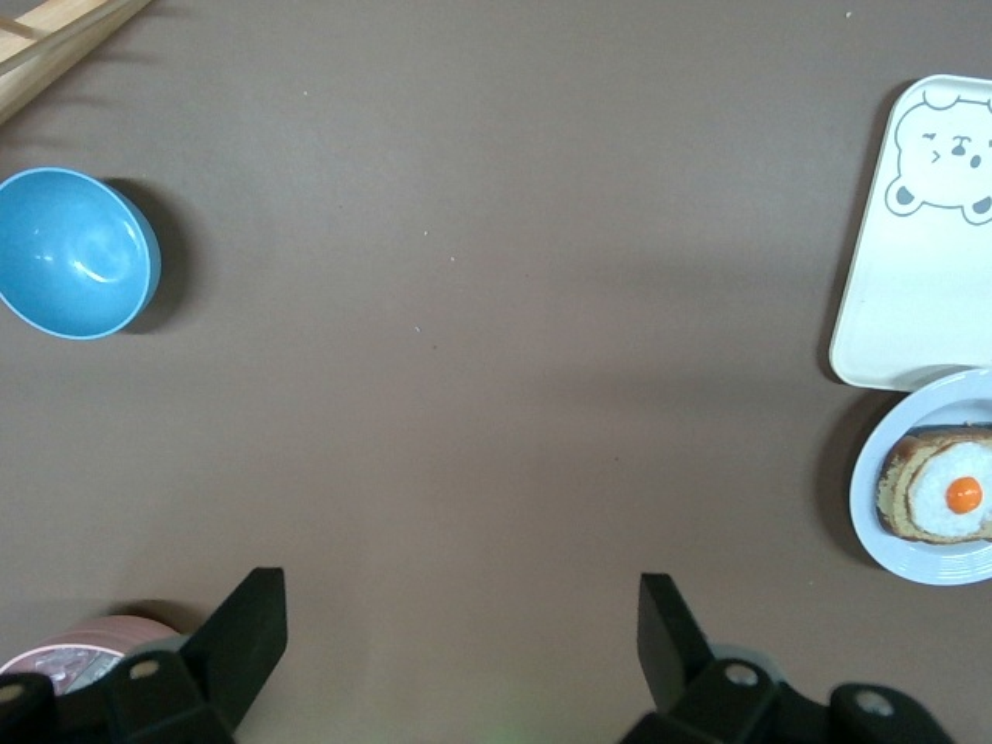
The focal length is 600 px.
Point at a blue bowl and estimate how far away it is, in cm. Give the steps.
Position in the image: (81, 262)
Edge pixels: (80, 174), (80, 338)
Size in the image = 338 − 174 = 164 px
Actual size ≈ 13.4 cm
Distance = focal length × actual size / size in the image = 600 × 13.4 / 164 = 49.0 cm
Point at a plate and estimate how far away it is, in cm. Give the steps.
Position in the image: (915, 326)
Edge pixels: (911, 86), (911, 389)
Size in the image = 389 − 86 = 303 px
Actual size ≈ 26.7 cm
Distance = focal length × actual size / size in the image = 600 × 26.7 / 303 = 52.9 cm
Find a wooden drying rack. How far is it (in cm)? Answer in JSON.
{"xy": [42, 42], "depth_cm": 45.6}
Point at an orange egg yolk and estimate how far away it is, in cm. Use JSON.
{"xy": [963, 492], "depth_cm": 54.0}
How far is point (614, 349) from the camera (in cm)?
55.6
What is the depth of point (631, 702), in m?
0.655
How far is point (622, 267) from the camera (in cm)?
53.7
